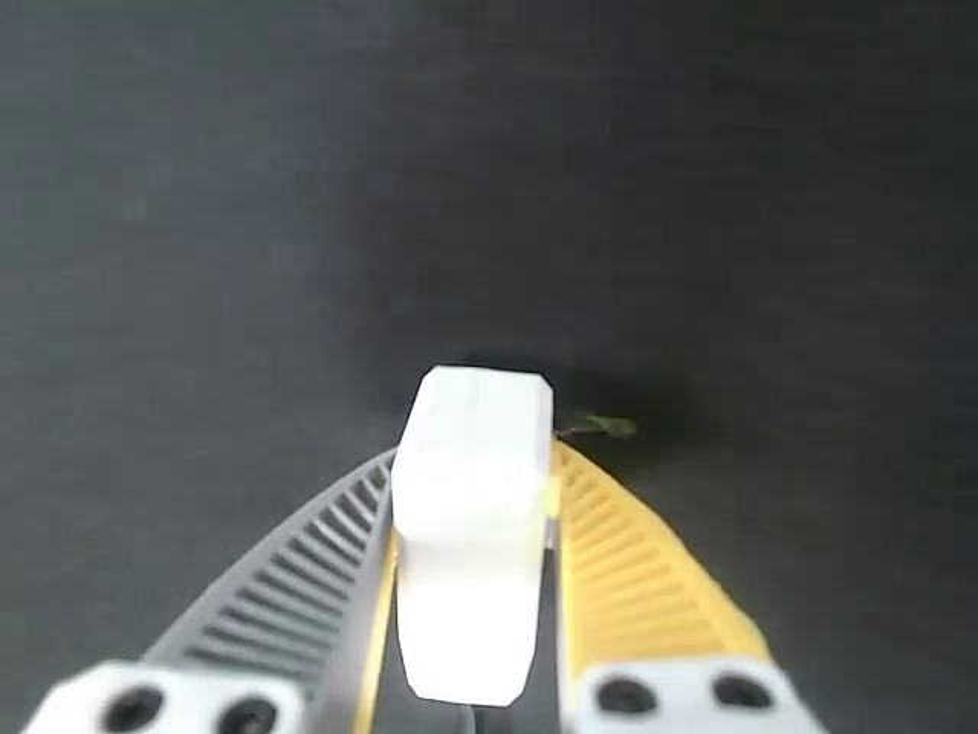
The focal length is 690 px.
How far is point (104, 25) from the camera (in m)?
0.114
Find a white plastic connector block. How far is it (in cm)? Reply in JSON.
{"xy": [469, 566], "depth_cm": 10.5}
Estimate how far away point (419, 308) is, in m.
0.118
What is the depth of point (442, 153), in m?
0.109
